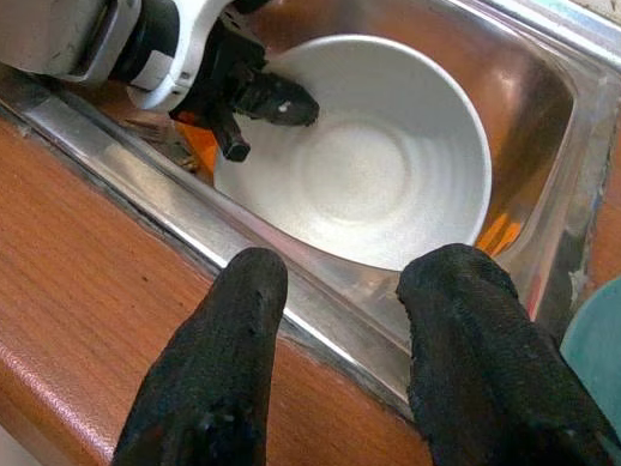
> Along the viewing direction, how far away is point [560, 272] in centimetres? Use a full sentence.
From the viewpoint of this photo, point [560, 272] is 22.7 centimetres away.
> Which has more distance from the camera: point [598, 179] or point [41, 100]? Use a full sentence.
Comparing point [41, 100] with point [598, 179], the object at greater depth is point [598, 179].
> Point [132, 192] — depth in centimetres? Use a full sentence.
Relative to the camera, point [132, 192] sits at a depth of 18.9 centimetres.
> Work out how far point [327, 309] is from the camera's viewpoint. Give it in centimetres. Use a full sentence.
The distance between the camera and point [327, 309] comes out to 17.3 centimetres.
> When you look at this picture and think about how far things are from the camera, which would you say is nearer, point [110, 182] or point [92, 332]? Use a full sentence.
In the depth comparison of point [110, 182] and point [92, 332], the closer one is point [92, 332].
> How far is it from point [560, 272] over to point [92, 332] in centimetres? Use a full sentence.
The direct distance between point [560, 272] and point [92, 332] works out to 20.2 centimetres.
